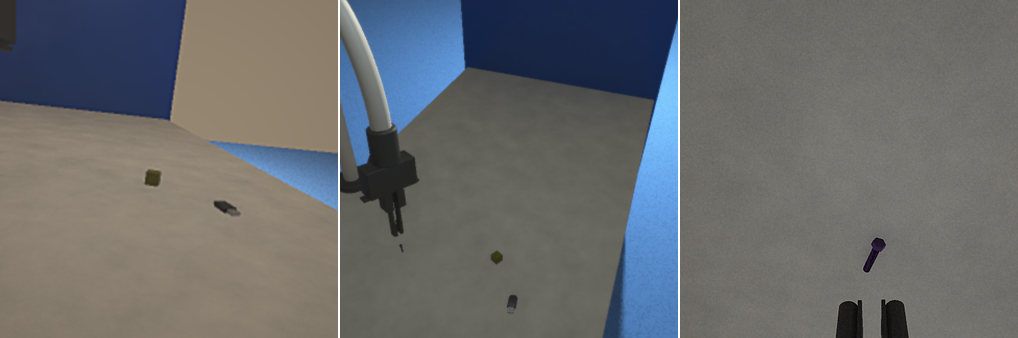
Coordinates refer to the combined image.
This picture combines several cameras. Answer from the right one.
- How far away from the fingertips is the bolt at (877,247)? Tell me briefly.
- From the end effector fingertips to the bolt at (877,247) it is 3.6 centimetres.
